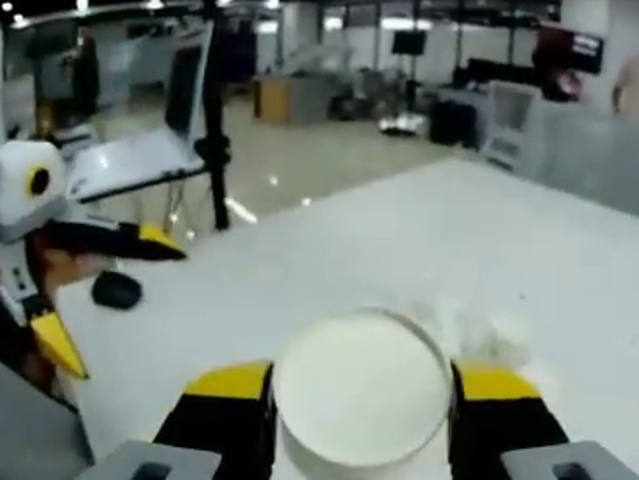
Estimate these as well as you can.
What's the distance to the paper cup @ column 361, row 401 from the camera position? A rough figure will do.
0.1 m

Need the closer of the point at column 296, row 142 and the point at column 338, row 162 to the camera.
the point at column 338, row 162

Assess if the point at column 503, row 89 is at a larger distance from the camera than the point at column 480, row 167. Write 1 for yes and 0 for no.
1

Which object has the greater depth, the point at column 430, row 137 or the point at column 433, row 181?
the point at column 430, row 137

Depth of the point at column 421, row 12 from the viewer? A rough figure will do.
4.5 m

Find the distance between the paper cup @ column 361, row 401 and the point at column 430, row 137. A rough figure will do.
4.8 m

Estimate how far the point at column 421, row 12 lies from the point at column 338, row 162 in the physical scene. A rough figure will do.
2.9 m

